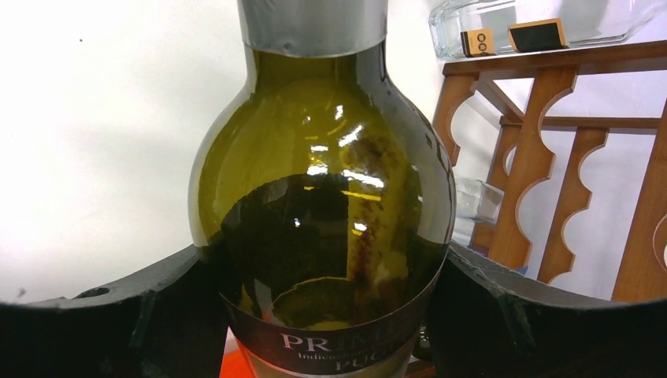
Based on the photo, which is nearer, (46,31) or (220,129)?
(220,129)

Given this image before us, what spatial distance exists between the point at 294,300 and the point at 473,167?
1.791 feet

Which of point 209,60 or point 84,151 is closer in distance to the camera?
point 84,151

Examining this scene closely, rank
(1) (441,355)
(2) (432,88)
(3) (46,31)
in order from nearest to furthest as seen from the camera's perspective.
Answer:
1. (1) (441,355)
2. (3) (46,31)
3. (2) (432,88)

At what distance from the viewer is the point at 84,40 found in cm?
20.4

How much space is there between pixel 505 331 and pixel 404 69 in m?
0.38

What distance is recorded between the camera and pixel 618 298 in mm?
295

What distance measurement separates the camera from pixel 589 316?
4.8cm

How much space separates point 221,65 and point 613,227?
2.000 feet

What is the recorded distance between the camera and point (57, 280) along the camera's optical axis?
21.5cm

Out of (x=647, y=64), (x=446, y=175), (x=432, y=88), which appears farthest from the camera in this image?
(x=432, y=88)

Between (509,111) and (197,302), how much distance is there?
1.851 ft

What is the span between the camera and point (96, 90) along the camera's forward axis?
21.2 cm

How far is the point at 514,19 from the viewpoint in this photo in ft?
1.15

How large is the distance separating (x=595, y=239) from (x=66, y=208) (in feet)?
2.21

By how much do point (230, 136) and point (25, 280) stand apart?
0.734 ft

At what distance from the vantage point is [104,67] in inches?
8.34

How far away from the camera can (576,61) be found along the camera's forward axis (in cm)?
34.7

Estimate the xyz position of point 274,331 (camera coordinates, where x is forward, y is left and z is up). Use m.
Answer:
(0.074, 0.013, -0.031)

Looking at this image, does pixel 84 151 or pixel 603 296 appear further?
pixel 603 296

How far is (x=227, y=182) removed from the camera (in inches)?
2.71

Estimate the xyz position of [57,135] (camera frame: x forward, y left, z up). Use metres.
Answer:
(0.203, 0.167, 0.033)

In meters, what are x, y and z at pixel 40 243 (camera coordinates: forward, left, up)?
(0.206, 0.180, -0.034)
